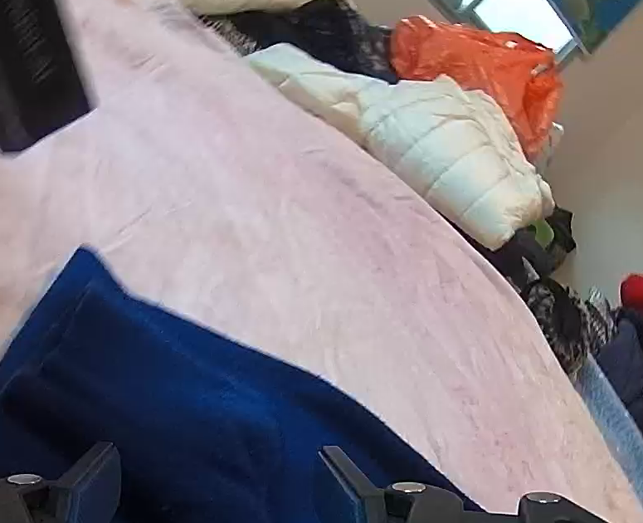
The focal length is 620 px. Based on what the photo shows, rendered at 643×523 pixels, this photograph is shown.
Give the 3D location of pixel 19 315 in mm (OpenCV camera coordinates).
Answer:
(-123, 21, 232)

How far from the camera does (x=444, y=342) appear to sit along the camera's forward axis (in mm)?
580

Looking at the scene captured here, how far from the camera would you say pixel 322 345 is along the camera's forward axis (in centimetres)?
41.0

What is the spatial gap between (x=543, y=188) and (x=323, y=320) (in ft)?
2.368

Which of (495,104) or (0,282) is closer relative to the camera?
(0,282)

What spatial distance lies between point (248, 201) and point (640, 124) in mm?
2966

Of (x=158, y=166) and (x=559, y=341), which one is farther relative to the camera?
(x=559, y=341)

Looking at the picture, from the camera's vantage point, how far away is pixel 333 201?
0.612 metres

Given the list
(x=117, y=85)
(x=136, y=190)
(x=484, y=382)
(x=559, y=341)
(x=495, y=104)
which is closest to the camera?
(x=136, y=190)

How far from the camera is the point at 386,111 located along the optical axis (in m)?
0.928

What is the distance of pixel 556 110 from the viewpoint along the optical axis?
4.022ft

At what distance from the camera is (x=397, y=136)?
35.99 inches

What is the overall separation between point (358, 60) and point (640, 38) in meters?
2.289

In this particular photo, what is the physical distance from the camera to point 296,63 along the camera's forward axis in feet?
2.975

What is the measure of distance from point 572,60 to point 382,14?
98.5 cm

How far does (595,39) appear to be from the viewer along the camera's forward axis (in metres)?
2.561

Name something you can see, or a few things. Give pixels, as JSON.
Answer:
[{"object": "blue garment", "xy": [187, 385]}]

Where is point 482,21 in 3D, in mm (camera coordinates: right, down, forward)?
(692, -996, 2397)
